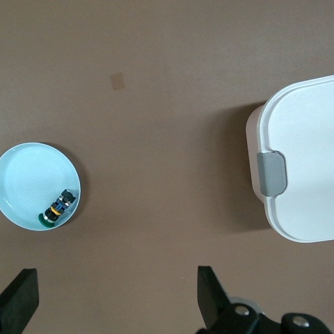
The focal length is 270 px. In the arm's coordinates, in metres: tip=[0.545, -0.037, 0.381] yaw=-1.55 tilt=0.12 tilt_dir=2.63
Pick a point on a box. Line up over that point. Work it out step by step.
Box: at (315, 160)
Spot straight below the gripper: (142, 164)
Offset right in the picture ≈ 0.252 m
Offset up in the picture ≈ 0.029 m
Picture right, in the arm's axes = (cos(yaw), sin(yaw)) = (cos(-1.55), sin(-1.55)) = (0.021, -1.000)
Picture up, in the arm's axes = (-sin(yaw), cos(yaw)) = (1.000, 0.021)
Move = offset right × picture right + offset up × picture up = 0.252 × (0.021, -1.000) + 0.029 × (1.000, 0.021) = (0.034, -0.251) m
New position = tip + move = (0.545, -0.037) + (0.034, -0.251) = (0.579, -0.288) m
Distance to move = √(0.034² + (-0.251)²) = 0.253 m
Lined up to begin with (within 0.02 m)? 0.253 ≥ 0.02, so no
